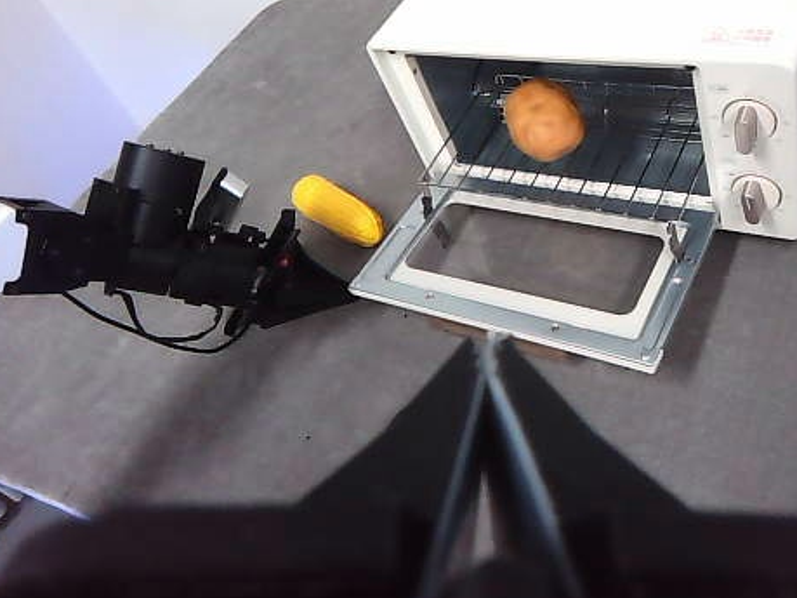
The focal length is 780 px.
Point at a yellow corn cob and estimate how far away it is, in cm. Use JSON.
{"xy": [318, 199], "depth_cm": 81.8}
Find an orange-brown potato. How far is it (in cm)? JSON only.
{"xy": [542, 115], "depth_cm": 65.0}
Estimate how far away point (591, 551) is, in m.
0.063
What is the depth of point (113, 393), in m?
0.762
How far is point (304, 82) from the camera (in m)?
1.066
